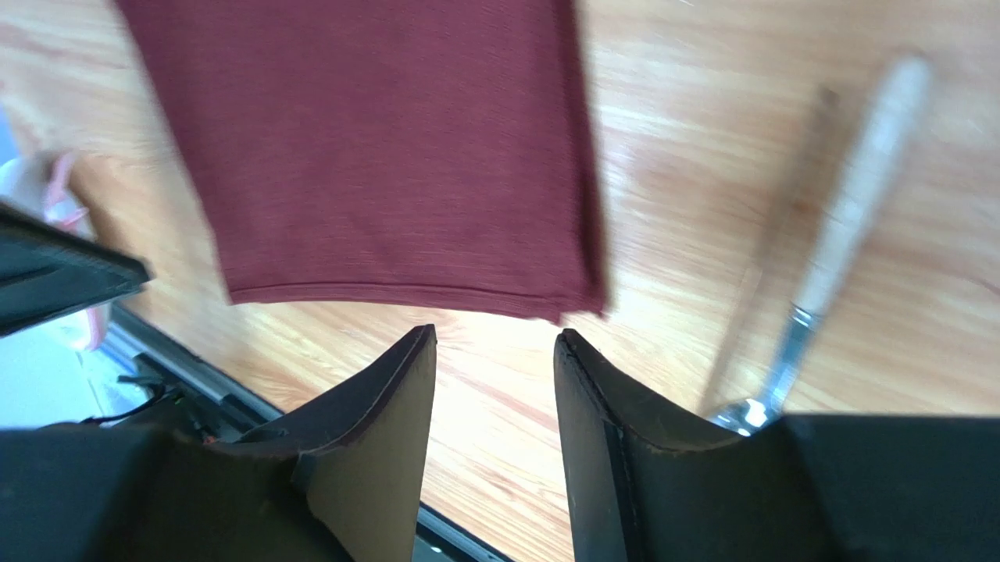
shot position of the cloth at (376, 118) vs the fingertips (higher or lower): higher
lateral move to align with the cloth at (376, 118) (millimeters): 55 to the left
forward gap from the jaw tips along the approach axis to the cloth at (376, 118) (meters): 0.129
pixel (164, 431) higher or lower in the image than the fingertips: lower
